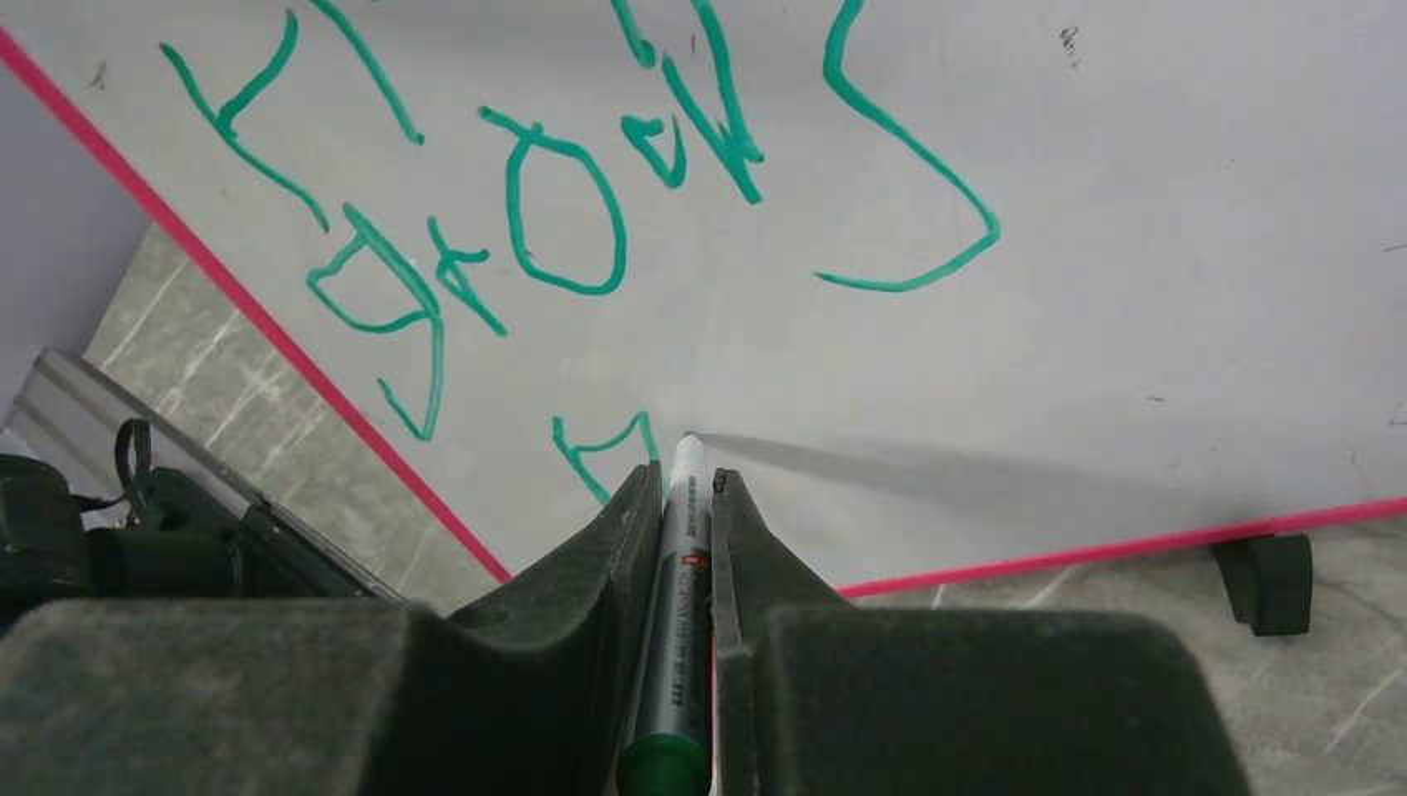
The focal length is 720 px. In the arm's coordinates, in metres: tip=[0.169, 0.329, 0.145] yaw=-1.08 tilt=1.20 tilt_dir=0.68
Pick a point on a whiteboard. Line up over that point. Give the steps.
Whiteboard: at (989, 266)
Where the gripper would land: (809, 525)
Gap right in the picture ~ 0.062 m
Gap up in the picture ~ 0.048 m
Picture right, in the arm's axes = (cos(yaw), sin(yaw)) = (cos(-1.08), sin(-1.08)) = (0.471, -0.882)
Picture up, in the arm's axes = (-sin(yaw), cos(yaw)) = (0.882, 0.471)
Move = gap right * picture right + gap up * picture up = 0.062 * (0.471, -0.882) + 0.048 * (0.882, 0.471) = (0.072, -0.032) m
Goal = tip + move = (0.169, 0.329) + (0.072, -0.032) = (0.241, 0.297) m
Distance to move = sqrt(0.072**2 + (-0.032)**2) = 0.079 m
Lined up before moving (within 0.02 m)? 0.079 >= 0.02, so no
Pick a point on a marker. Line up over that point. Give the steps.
Marker: at (661, 766)
Where the gripper would land: (809, 525)
Gap right in the picture ~ 0.028 m, ignoring height (the point only appears left of the landing spot because of the viewpoint)
Gap up in the picture ~ -0.041 m
Picture right, in the arm's axes = (cos(yaw), sin(yaw)) = (cos(-1.08), sin(-1.08)) = (0.471, -0.882)
Picture up, in the arm's axes = (-sin(yaw), cos(yaw)) = (0.882, 0.471)
Move = gap right * picture right + gap up * picture up = 0.028 * (0.471, -0.882) + (-0.041) * (0.882, 0.471) = (-0.023, -0.044) m
Goal = tip + move = (0.169, 0.329) + (-0.023, -0.044) = (0.146, 0.285) m
Distance to move = sqrt((-0.023)**2 + (-0.044)**2) = 0.050 m
Lined up before moving (within 0.02 m)? 0.050 >= 0.02, so no
